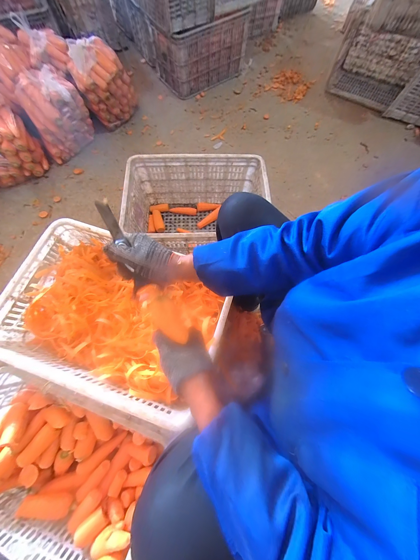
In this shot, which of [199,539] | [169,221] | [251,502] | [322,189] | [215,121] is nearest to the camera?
[251,502]

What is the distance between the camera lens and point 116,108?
3.780ft

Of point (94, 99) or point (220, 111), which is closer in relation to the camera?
point (94, 99)

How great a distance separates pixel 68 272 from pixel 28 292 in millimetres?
121

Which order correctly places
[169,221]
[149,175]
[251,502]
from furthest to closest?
[169,221]
[149,175]
[251,502]

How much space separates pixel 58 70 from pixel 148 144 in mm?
536

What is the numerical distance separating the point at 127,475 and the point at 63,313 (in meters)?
0.534

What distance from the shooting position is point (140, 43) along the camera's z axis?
1.579m

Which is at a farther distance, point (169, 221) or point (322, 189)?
point (322, 189)

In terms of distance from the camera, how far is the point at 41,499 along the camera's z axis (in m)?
0.552

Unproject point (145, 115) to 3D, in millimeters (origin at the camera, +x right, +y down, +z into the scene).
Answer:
(-419, -1073, 1306)

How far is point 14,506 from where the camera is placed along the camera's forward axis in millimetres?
560

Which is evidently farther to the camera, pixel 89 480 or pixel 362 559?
pixel 89 480

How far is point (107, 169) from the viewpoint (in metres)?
1.129

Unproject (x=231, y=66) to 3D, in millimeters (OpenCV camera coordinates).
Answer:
(152, -1514, 1420)

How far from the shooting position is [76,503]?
573 millimetres

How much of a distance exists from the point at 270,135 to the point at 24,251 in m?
1.517

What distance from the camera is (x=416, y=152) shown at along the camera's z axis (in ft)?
3.954

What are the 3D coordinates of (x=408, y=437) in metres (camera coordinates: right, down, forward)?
(0.144, 0.114, 0.146)

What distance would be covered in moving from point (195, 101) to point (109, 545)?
203.9 centimetres

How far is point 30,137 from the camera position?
3.361 feet

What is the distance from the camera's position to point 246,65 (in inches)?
61.80

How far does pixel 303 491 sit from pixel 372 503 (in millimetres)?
122
